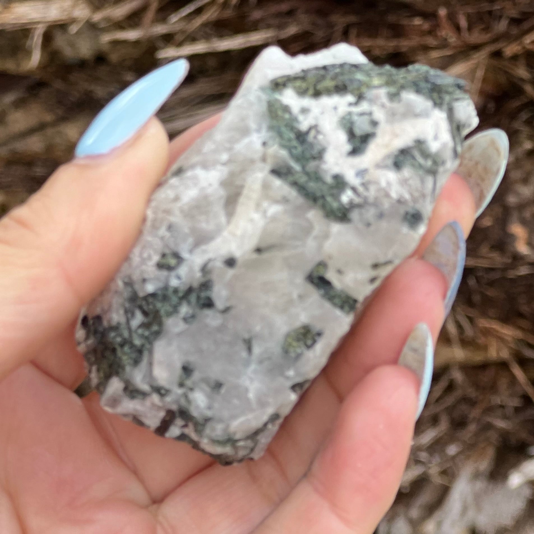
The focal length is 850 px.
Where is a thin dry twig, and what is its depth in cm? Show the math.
Position in the image: (227, 43)
Endpoints: (156, 55), (301, 30)
Apparent size = √((301 - 156)² + (55 - 30)²) = 147 px
True size ≈ 4.3 cm
Depth = focal length × true size / apparent size = 850 × 4.3 / 147 = 24.9 cm
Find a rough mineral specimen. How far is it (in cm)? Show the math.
Position in the image: (270, 243)
Endpoints: (135, 422), (411, 67)
Apparent size = √((411 - 135)² + (422 - 67)²) = 450 px
True size ≈ 9.6 cm
Depth = focal length × true size / apparent size = 850 × 9.6 / 450 = 18.1 cm
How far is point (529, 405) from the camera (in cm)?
27.2
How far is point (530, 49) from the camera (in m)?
0.240
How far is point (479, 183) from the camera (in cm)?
21.4
